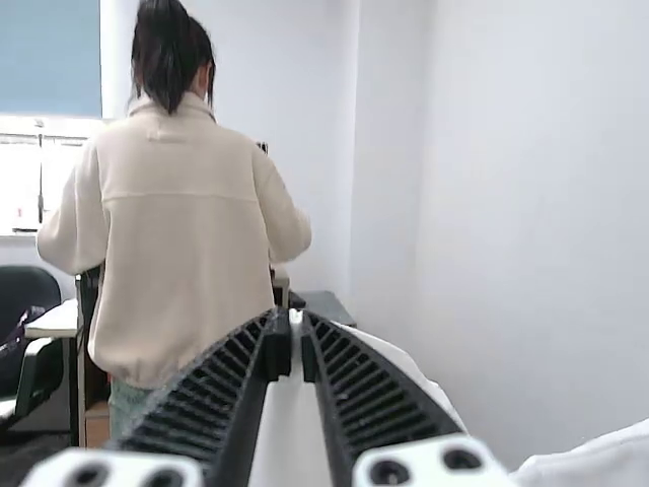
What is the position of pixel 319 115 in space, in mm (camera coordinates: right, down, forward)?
(27, -545, 2033)

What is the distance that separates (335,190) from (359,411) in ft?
6.50

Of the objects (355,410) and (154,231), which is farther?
(154,231)

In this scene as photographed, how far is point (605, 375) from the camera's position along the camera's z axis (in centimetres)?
93.9

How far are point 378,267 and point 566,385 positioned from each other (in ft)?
3.02

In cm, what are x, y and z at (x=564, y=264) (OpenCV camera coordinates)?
(57.0, 5.7, 105.5)

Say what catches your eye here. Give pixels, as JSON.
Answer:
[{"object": "shirt", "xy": [289, 431]}]

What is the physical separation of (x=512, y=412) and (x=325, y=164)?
4.025ft

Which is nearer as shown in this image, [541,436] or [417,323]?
[541,436]

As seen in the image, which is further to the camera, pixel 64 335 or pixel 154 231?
pixel 64 335

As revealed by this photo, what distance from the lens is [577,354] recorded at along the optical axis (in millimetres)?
1019

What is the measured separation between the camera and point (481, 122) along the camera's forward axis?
136.3 centimetres

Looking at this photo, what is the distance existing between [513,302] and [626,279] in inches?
14.71

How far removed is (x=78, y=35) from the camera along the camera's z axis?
194.5 centimetres

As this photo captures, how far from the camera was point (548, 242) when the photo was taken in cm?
110.4

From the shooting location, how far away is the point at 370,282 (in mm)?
1912

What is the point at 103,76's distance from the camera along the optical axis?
6.467 ft

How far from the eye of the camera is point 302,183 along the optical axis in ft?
6.77
